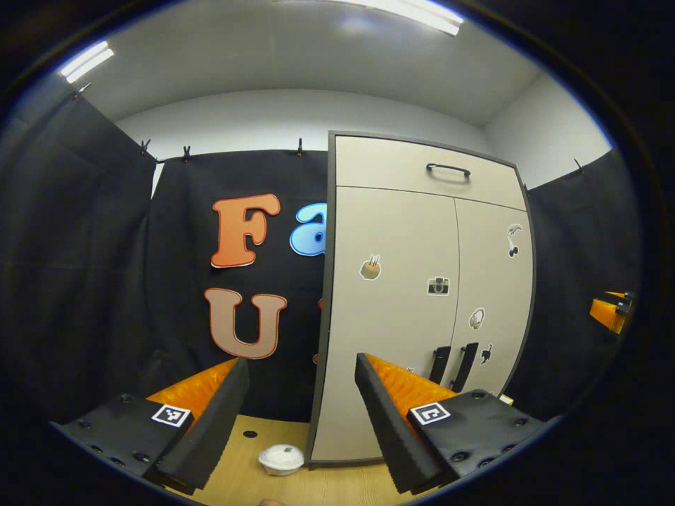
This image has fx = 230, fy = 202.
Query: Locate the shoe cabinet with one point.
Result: column 413, row 303
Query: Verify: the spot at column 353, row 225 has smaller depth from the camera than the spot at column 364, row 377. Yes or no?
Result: no
